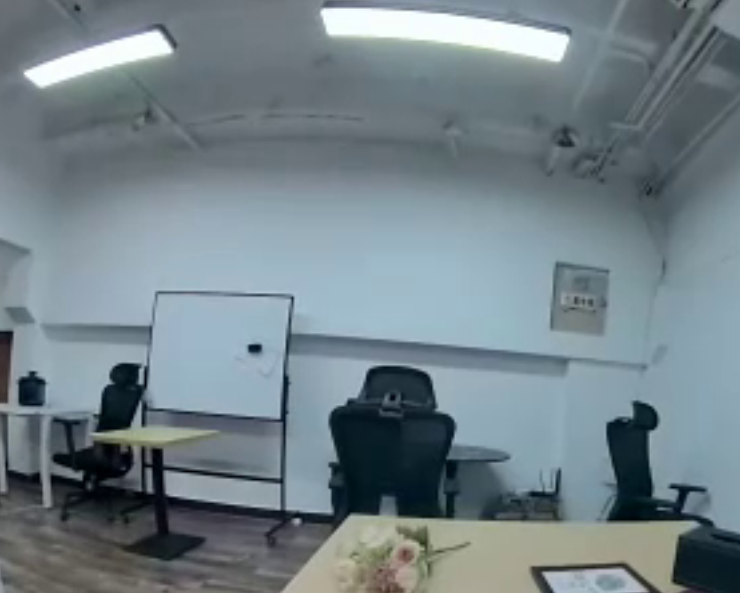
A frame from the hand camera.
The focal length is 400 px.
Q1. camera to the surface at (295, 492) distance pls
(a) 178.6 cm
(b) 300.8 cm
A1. b

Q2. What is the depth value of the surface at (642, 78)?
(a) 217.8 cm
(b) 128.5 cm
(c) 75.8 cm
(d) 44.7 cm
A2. a

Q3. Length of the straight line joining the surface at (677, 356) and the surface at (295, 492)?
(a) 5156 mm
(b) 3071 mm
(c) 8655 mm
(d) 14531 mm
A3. b

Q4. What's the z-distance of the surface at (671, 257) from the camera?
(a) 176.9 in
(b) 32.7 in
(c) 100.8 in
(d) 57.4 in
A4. c

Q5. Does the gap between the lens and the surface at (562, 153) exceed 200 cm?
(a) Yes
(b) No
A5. a

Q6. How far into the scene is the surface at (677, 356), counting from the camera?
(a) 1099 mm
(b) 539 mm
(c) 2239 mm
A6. c

